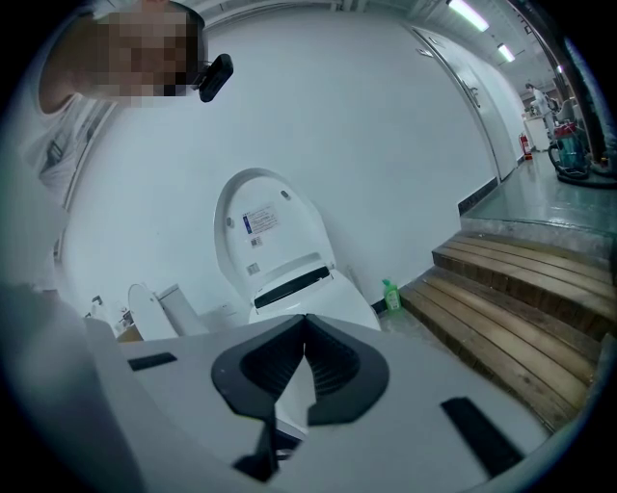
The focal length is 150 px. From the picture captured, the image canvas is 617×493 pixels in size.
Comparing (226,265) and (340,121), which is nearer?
(226,265)

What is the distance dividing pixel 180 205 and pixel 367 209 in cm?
101.2

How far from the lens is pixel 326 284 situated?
488 mm

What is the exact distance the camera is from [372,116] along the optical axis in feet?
2.041

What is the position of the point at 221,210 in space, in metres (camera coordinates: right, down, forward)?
(-0.373, -0.146, 0.556)

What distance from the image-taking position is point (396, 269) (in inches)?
30.34

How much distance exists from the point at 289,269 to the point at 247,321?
1.516 ft

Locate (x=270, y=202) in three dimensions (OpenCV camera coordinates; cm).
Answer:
(-16.4, -17.8, 59.4)

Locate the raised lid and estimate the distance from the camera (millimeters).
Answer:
(263, 227), 587 millimeters

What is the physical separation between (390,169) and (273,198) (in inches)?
25.27

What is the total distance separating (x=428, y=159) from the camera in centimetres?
68.0

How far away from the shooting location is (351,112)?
0.615 meters

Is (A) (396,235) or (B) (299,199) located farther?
(A) (396,235)

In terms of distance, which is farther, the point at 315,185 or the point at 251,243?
the point at 315,185

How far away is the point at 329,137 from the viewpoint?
636 mm

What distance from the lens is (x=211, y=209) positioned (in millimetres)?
651

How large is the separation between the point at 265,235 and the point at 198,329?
58.1cm

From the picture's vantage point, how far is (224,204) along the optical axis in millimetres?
565
